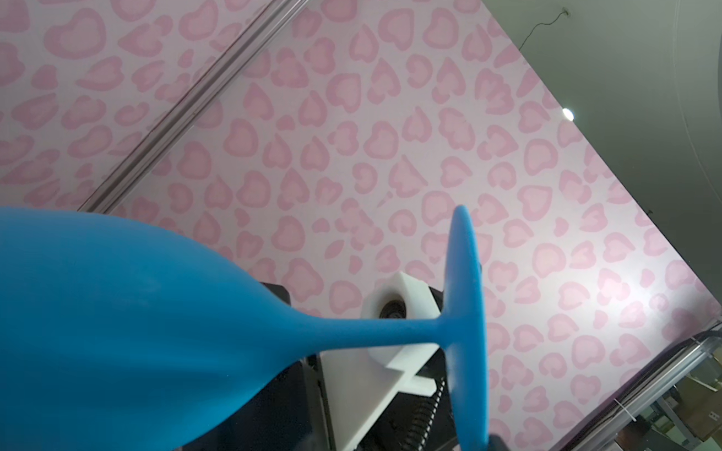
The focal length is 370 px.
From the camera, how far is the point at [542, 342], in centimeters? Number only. 75.1
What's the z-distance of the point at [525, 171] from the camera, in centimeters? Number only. 73.7
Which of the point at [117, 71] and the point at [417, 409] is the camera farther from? point at [117, 71]
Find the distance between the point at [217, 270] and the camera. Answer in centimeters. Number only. 11.7
